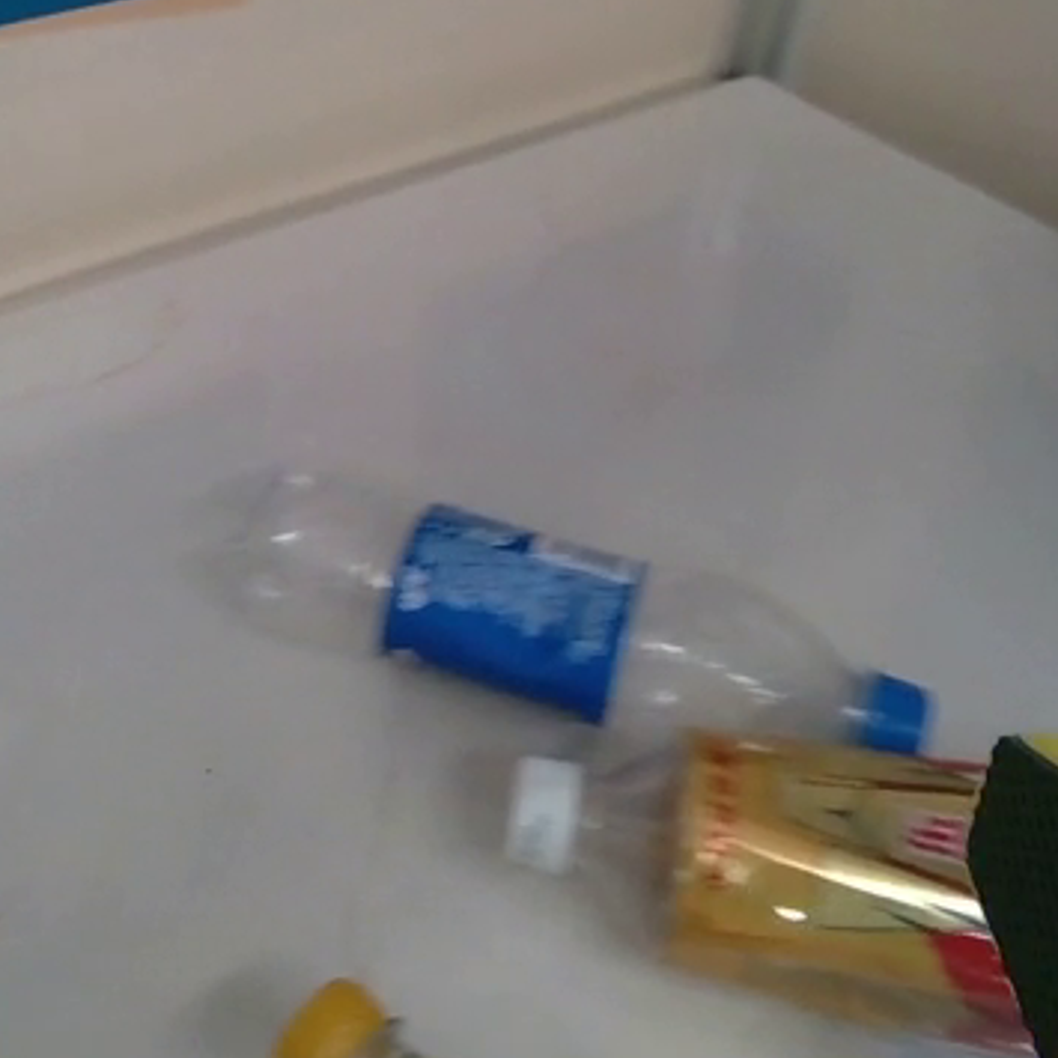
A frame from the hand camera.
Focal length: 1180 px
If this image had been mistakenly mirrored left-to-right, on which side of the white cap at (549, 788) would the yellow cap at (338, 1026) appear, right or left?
Right.

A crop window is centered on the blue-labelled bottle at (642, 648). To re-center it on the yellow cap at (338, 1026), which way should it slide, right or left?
Left.

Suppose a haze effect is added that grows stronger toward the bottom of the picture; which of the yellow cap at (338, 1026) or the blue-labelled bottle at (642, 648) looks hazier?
The yellow cap.

